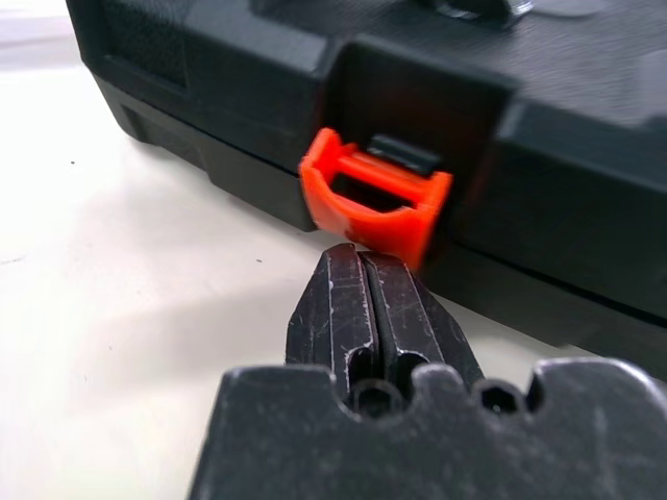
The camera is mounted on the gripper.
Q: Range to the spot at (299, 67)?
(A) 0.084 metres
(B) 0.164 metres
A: A
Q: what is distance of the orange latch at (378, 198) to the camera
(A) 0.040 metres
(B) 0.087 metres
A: B
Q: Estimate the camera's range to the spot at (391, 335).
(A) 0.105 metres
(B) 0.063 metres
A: B
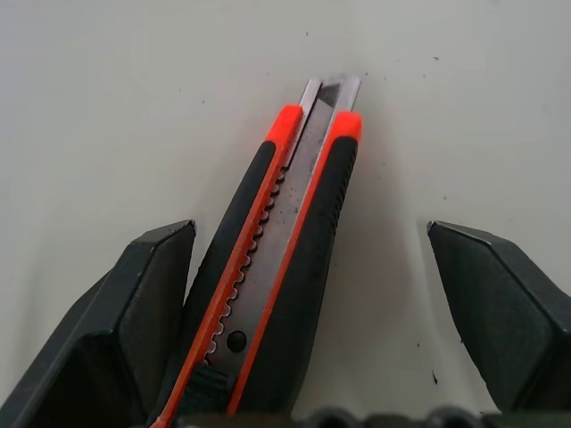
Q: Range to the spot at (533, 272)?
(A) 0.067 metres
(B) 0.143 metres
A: A
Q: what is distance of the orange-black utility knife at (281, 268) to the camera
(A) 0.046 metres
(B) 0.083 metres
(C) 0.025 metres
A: B
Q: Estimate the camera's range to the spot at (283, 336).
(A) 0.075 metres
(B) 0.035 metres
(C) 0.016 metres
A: A
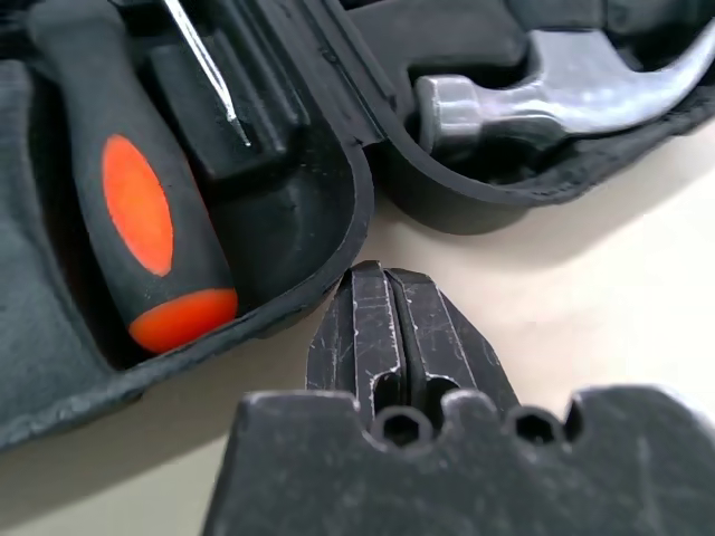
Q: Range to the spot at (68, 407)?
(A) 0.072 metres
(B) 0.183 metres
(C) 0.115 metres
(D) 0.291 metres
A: A
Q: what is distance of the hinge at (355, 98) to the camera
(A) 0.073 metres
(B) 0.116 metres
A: B
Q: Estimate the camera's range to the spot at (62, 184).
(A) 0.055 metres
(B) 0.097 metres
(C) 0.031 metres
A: B
